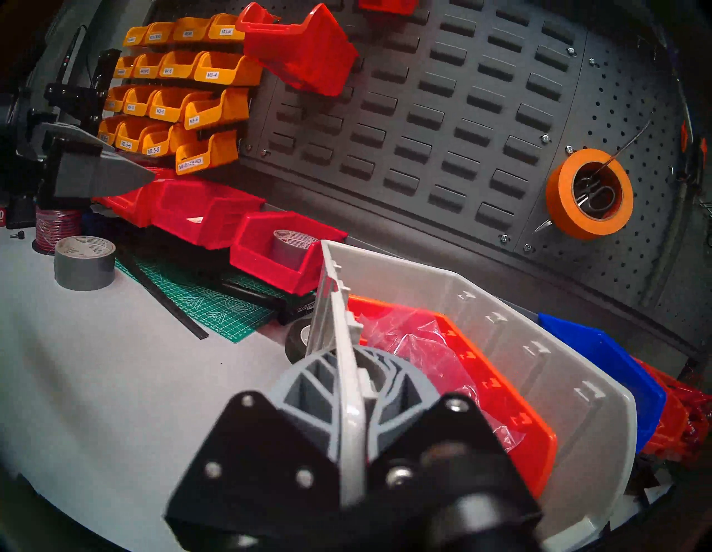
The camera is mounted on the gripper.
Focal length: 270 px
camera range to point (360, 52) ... 38.4cm
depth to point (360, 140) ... 41.4cm
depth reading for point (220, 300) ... 42.1cm
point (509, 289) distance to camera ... 40.5cm
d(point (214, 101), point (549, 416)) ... 63.0cm
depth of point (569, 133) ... 32.4cm
